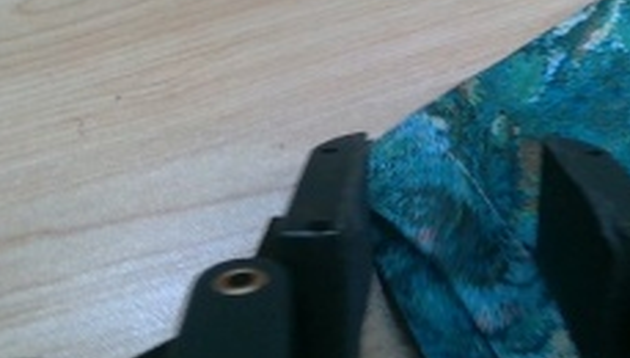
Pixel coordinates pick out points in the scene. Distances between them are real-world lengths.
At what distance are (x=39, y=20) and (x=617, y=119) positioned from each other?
0.433 ft

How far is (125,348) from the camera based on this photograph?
10.9cm

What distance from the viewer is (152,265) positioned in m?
0.115

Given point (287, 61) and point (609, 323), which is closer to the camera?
point (609, 323)

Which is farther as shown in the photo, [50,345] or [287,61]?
[287,61]

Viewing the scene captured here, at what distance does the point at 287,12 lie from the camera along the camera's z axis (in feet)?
0.463

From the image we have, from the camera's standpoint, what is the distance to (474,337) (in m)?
0.100

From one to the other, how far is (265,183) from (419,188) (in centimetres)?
3.2

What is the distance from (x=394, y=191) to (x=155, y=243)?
0.153 feet

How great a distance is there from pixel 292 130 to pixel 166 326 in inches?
1.75

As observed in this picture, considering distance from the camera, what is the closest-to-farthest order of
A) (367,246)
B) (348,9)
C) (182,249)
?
(367,246), (182,249), (348,9)

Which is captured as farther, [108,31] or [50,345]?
[108,31]

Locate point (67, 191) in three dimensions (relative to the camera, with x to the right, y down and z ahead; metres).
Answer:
(-0.048, 0.002, 0.125)

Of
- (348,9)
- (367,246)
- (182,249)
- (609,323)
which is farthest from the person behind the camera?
(348,9)

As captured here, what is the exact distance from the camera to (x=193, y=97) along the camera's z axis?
0.433ft

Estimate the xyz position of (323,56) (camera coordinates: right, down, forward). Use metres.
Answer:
(0.002, -0.027, 0.134)

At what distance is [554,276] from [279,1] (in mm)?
90

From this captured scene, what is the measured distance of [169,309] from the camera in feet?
0.364

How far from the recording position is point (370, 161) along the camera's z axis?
106 mm

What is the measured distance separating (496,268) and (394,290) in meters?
0.019

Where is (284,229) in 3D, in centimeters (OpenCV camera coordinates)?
(-0.3, 0.6, 7.5)

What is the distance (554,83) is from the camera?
0.398ft

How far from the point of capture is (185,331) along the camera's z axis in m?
0.064
